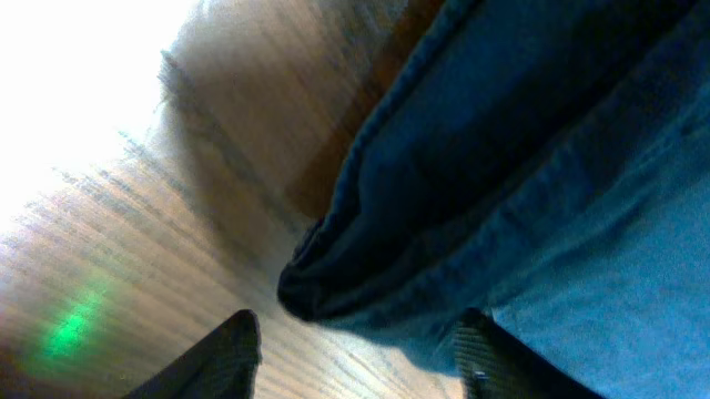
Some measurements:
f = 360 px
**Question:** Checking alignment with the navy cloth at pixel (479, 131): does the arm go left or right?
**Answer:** Right

